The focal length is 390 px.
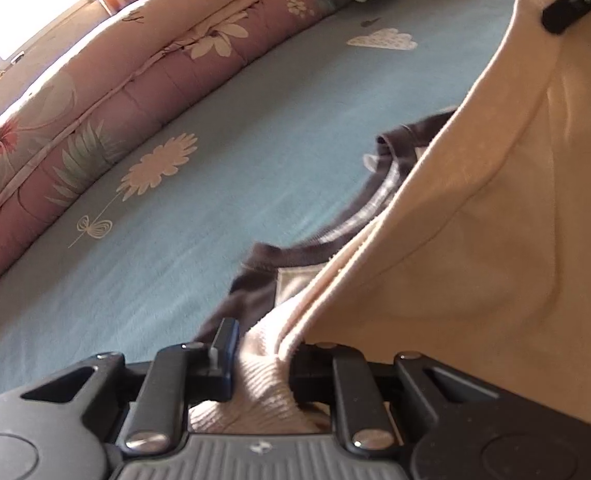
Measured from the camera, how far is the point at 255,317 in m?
0.280

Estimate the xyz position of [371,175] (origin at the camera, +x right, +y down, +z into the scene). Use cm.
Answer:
(6.8, -5.6, 33.3)

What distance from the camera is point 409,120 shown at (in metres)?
0.367

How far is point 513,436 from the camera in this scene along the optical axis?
5.7cm

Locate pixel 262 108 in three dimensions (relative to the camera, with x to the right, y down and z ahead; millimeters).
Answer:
(-45, -188, 529)

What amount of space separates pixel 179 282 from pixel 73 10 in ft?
7.207

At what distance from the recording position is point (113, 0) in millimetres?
1627

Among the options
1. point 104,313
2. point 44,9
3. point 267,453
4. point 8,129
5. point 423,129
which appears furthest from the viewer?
point 44,9

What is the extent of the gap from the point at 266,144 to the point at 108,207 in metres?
0.268

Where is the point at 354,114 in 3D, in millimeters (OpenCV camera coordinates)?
(69, -142, 417)

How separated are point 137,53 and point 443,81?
1.753ft

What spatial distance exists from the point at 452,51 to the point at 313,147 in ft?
0.769

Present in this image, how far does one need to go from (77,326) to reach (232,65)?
1.782 feet

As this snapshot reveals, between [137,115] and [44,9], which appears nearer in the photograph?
[137,115]

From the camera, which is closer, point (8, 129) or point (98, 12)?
point (8, 129)

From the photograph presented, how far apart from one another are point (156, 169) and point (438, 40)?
45.2cm

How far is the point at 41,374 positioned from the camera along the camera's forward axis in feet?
1.140

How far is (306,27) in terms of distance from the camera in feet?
2.328

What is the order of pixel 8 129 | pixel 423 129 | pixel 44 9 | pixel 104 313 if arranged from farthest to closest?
pixel 44 9 → pixel 8 129 → pixel 104 313 → pixel 423 129

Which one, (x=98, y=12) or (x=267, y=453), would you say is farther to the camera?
(x=98, y=12)

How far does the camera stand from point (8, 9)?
1.444 meters

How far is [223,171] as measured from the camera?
1.489 feet

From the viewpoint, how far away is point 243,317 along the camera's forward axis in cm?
28.3
